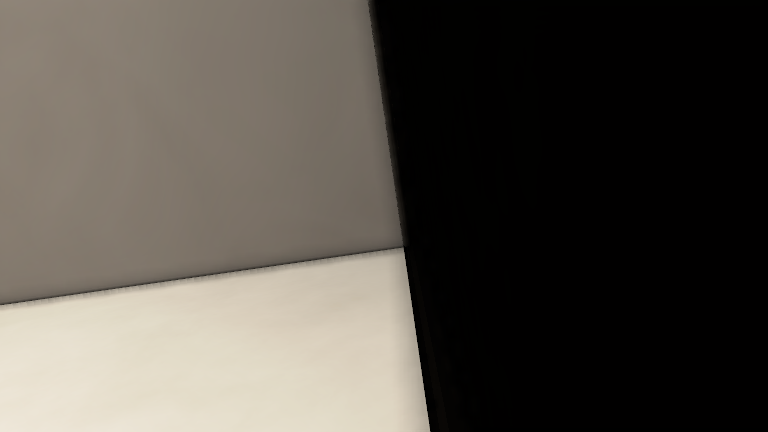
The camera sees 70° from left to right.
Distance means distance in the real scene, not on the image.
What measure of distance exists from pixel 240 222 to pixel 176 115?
0.888 feet

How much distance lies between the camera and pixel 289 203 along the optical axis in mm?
1247

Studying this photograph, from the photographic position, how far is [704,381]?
0.260 feet

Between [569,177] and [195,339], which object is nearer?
[569,177]

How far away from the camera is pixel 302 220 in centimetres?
125.6

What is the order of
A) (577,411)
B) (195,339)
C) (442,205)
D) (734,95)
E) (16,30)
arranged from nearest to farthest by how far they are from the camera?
(734,95)
(577,411)
(442,205)
(195,339)
(16,30)

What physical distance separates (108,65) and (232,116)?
10.94 inches

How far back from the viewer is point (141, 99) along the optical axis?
1190 millimetres

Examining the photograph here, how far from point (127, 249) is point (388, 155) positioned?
638 millimetres

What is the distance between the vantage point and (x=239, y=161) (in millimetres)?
1223

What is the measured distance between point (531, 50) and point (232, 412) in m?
0.674

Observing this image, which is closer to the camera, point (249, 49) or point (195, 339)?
point (195, 339)

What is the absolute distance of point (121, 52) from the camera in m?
1.167

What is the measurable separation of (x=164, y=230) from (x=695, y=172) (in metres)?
1.305

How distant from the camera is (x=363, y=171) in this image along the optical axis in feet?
4.037

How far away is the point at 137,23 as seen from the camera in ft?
3.785

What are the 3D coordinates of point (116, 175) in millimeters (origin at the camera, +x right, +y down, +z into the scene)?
(-596, -90, 1229)

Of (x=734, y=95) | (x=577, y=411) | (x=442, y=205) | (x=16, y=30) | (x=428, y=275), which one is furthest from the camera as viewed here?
(x=16, y=30)

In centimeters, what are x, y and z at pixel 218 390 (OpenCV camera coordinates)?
(-22.9, 24.2, 76.3)

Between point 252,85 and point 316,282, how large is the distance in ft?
1.458

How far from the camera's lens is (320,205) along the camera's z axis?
1248 mm

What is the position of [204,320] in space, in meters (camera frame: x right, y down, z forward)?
(-0.333, 0.194, 1.023)

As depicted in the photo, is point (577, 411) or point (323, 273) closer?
point (577, 411)
